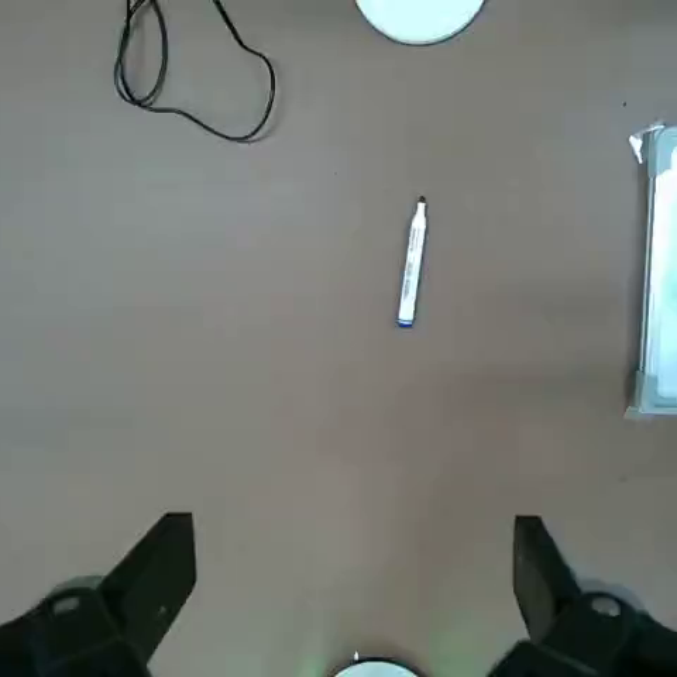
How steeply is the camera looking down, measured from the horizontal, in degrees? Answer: 78
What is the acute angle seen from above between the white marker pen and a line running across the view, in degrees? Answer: 84
